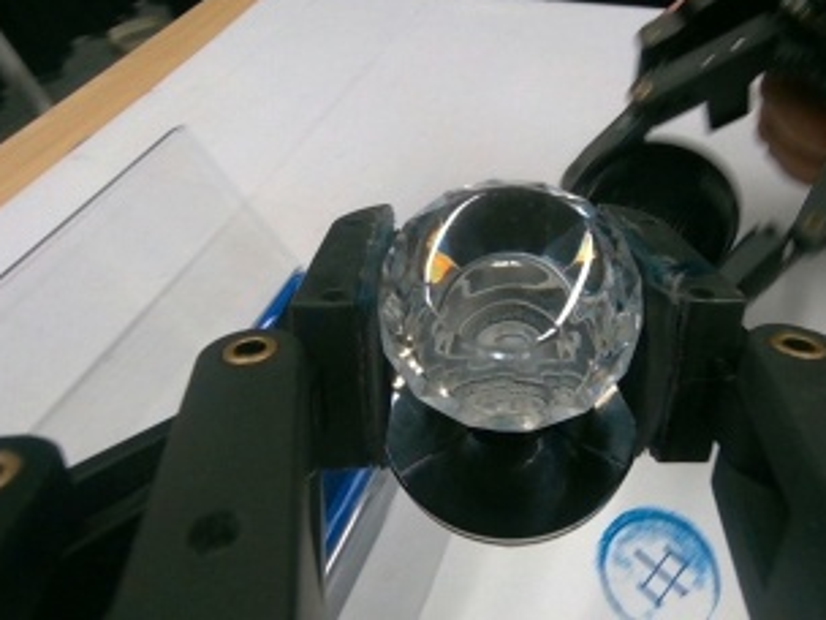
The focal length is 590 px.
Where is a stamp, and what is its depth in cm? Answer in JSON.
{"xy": [658, 572], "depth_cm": 20.2}
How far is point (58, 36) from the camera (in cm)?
175.4
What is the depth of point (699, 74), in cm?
19.9
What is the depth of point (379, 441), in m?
0.089
